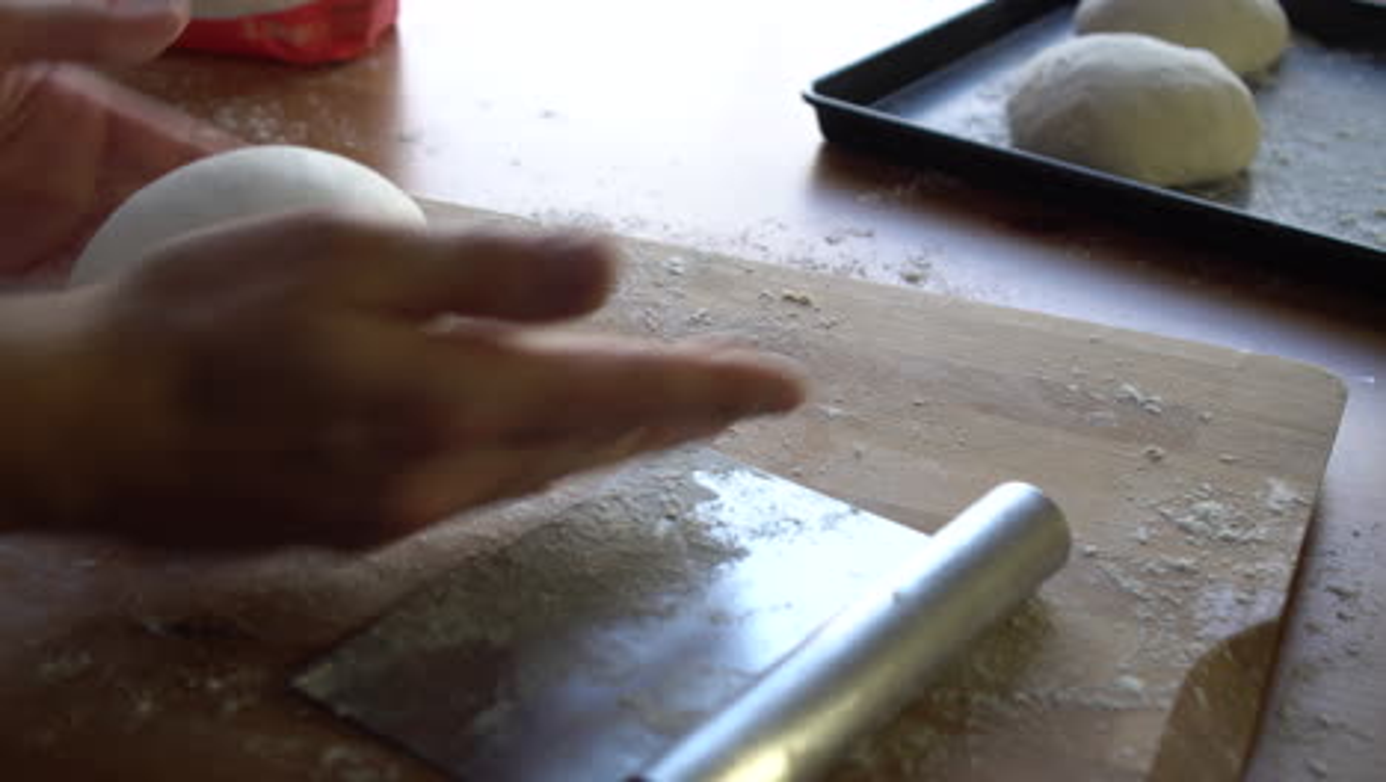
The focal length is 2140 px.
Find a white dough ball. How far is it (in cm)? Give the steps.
Pixel: (238, 199)
Edge pixels: (87, 244), (386, 179)
Apparent size = √((386 - 87)² + (244 - 179)²) = 306 px
True size ≈ 10.5 cm
Depth = focal length × true size / apparent size = 2140 × 10.5 / 306 = 73.4 cm
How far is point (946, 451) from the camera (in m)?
0.721
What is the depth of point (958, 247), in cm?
91.4
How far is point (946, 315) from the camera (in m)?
0.793
